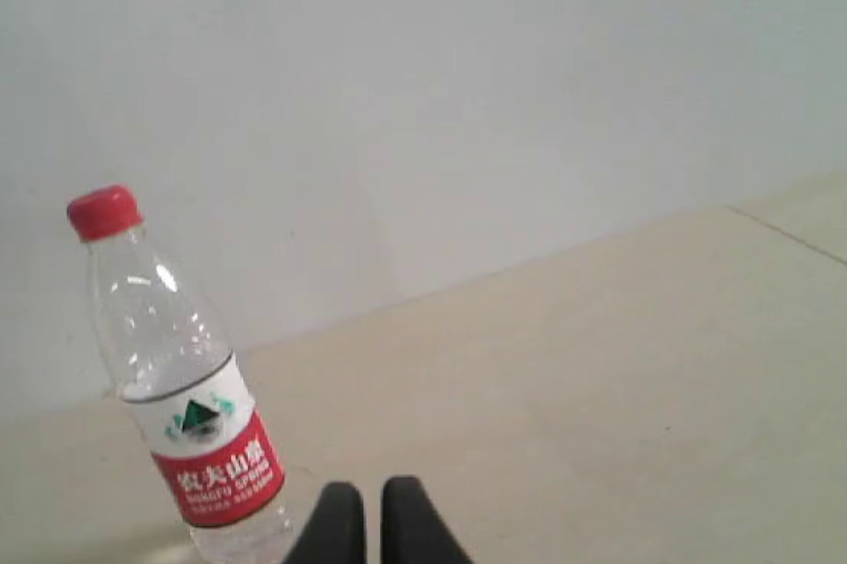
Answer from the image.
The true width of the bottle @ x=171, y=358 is 63mm.
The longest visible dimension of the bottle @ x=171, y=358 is 230mm.
